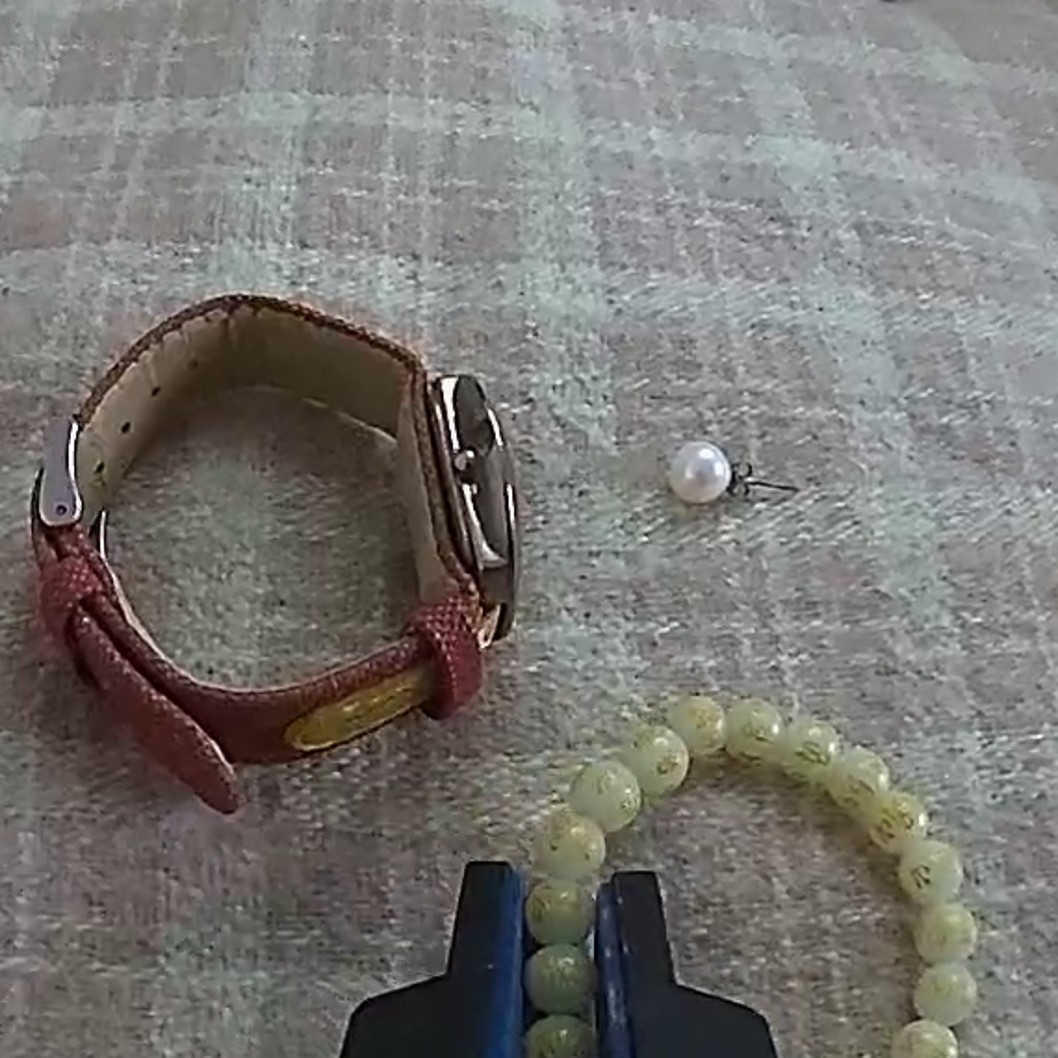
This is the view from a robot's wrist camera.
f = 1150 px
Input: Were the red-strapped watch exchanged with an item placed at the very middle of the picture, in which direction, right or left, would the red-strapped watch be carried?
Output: right
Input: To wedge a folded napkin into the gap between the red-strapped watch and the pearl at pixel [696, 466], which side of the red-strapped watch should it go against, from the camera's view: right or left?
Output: right
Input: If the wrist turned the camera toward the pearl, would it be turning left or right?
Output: right
